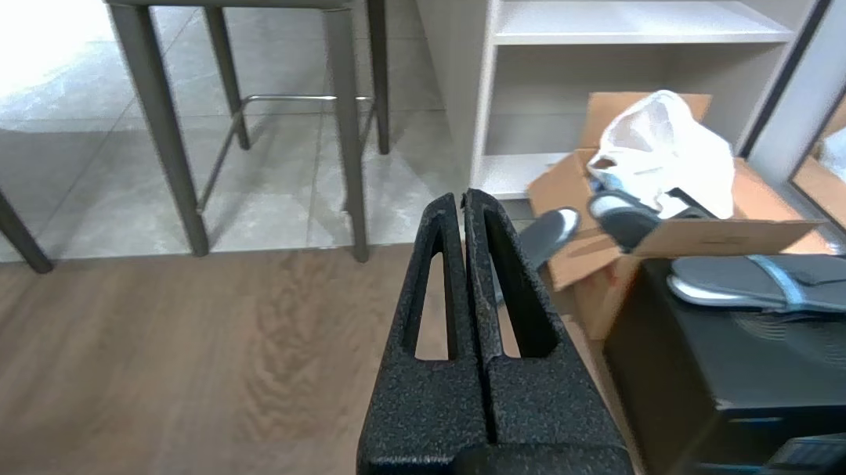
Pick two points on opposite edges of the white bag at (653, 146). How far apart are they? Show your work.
Actual size ≈ 24.1 cm
Edge pixels: (611, 123), (731, 191)
Size in the image = sqrt((731 - 611)^2 + (191 - 123)^2) = 138 px
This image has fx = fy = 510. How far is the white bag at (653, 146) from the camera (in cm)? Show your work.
Distance = focal length * actual size / size in the image = 510 * 24.1 / 138 = 89.1 cm
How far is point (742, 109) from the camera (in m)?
1.047
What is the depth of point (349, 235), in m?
1.145
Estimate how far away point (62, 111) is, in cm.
150.3
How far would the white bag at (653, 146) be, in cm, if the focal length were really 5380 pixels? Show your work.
Distance = focal length * actual size / size in the image = 5380 * 24.1 / 138 = 939.6 cm
